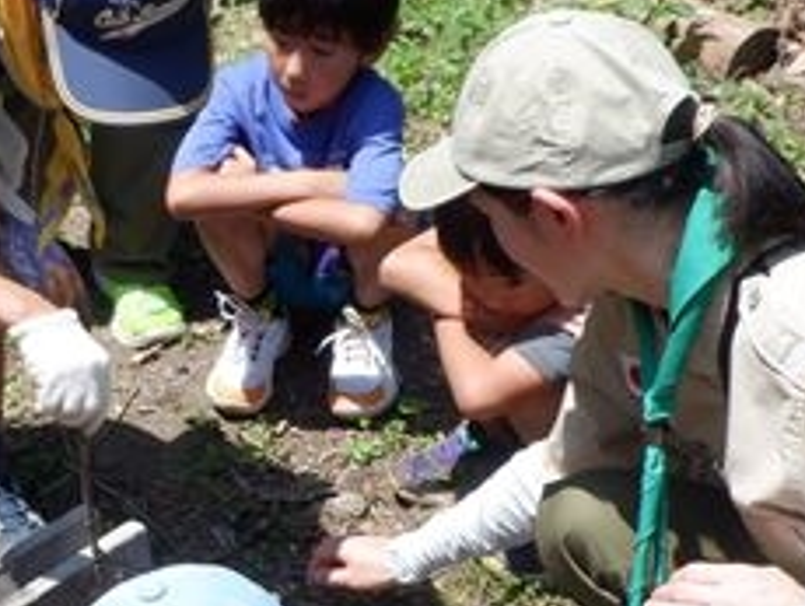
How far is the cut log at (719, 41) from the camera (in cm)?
520.3
